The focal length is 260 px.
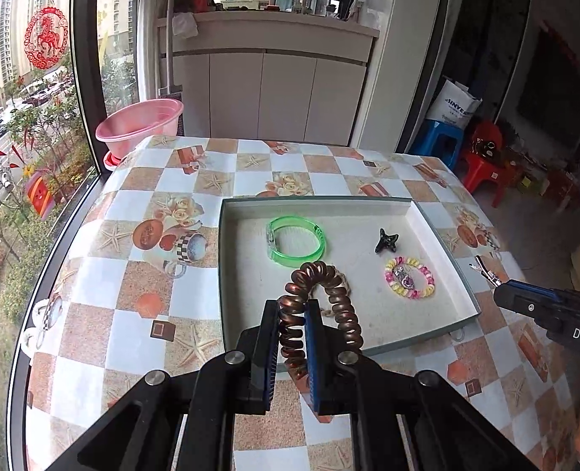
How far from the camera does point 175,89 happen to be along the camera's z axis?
1.130 metres

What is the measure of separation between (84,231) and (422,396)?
1.323ft

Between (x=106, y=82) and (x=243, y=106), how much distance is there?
2.597ft

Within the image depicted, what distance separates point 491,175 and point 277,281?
6.237 feet

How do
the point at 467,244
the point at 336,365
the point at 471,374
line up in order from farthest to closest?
1. the point at 467,244
2. the point at 471,374
3. the point at 336,365

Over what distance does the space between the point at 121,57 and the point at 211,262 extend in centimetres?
139.8

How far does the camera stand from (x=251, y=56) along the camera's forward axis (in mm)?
1125

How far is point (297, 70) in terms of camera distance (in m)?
1.209

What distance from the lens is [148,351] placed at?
0.673 feet

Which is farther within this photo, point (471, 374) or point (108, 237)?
point (108, 237)

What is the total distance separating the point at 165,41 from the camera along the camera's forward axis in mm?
961

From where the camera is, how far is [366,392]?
60 millimetres

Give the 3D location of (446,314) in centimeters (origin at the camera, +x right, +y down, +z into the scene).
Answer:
(19.8, 9.9, 27.5)

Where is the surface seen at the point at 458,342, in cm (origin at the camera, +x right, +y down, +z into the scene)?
(20.6, 13.0, 24.9)

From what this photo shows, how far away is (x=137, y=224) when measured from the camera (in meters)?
0.306

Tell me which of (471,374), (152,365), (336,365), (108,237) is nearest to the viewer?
(336,365)

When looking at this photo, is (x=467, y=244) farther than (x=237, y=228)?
Yes

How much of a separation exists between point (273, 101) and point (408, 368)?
57.38 inches

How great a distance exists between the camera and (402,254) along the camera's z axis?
335 mm

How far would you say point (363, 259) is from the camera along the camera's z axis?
1.049 feet

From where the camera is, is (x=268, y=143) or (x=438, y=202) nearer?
(x=438, y=202)

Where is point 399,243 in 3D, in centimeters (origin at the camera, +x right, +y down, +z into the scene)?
(15.7, 1.1, 35.0)

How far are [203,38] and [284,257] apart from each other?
133.5 cm
